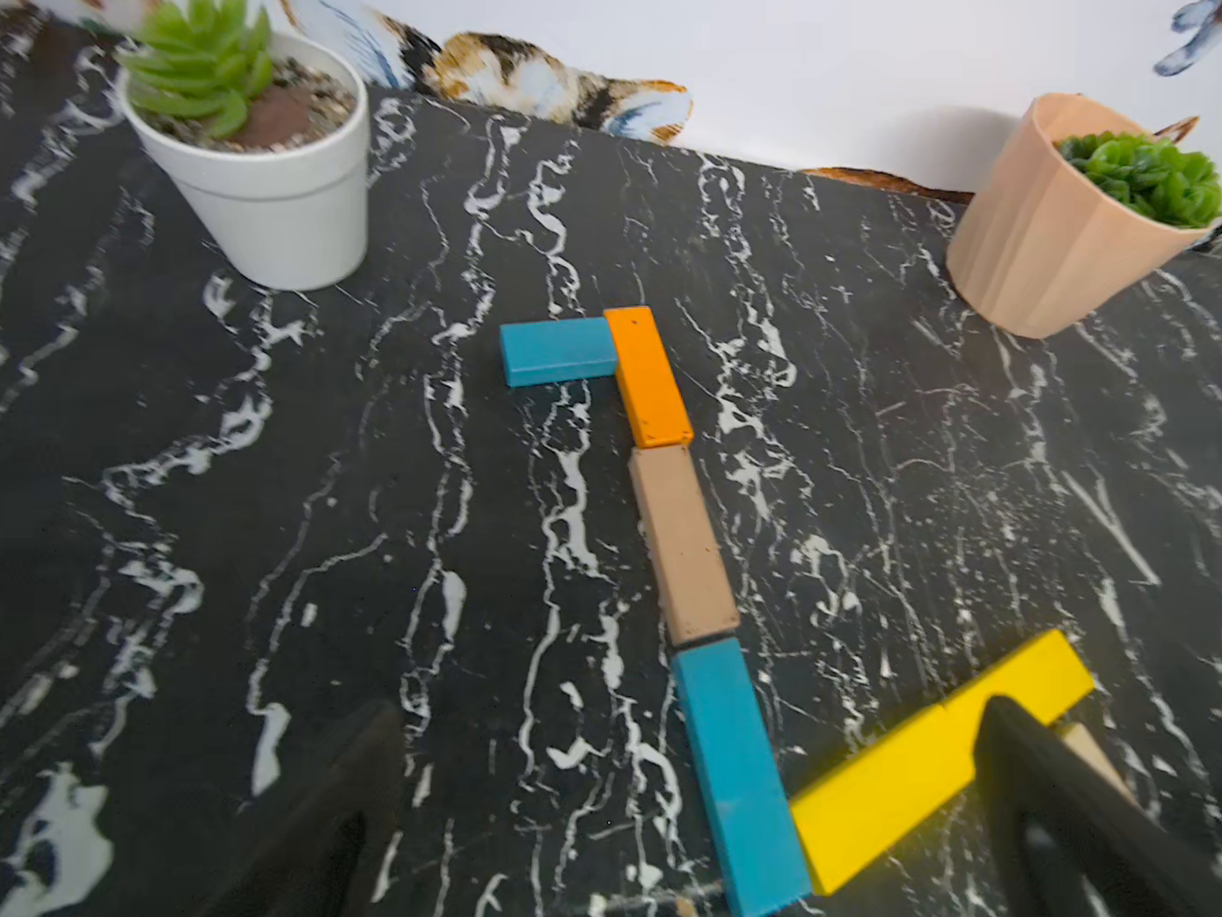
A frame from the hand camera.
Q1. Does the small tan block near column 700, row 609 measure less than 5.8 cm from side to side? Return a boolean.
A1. true

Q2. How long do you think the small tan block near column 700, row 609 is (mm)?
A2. 89 mm

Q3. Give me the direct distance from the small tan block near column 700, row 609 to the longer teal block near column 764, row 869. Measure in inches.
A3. 3.6 in

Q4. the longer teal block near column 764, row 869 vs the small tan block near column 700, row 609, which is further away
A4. the small tan block

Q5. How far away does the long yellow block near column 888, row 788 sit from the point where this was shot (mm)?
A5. 247 mm

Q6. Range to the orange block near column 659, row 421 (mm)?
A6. 317 mm

